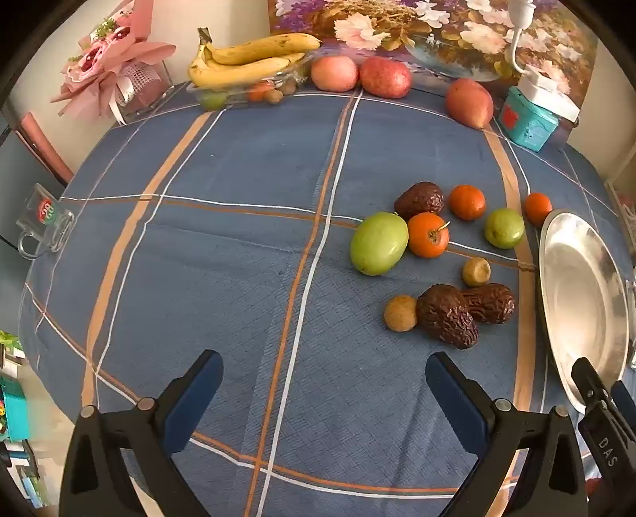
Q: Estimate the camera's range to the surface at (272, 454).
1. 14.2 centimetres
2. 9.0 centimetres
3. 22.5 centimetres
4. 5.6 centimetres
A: 1
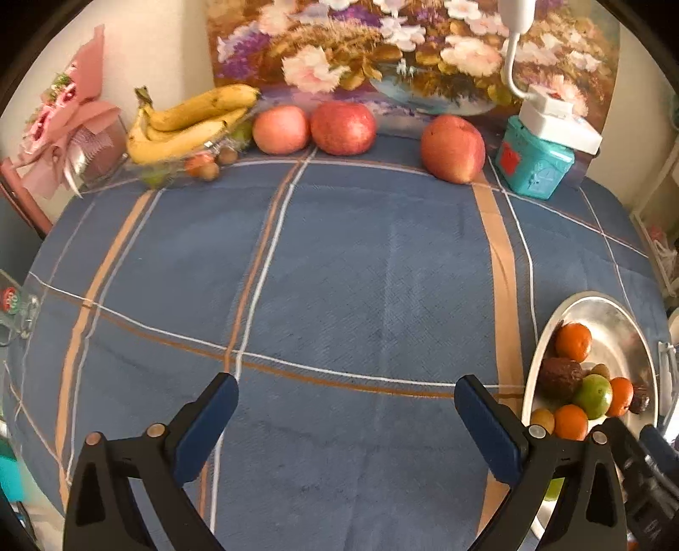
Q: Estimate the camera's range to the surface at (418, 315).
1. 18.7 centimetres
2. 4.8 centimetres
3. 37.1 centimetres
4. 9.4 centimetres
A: 1
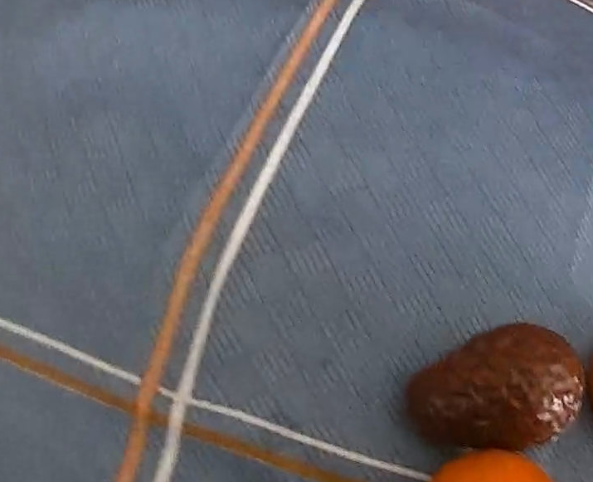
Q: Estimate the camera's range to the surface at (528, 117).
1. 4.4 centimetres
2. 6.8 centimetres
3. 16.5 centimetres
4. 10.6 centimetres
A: 3
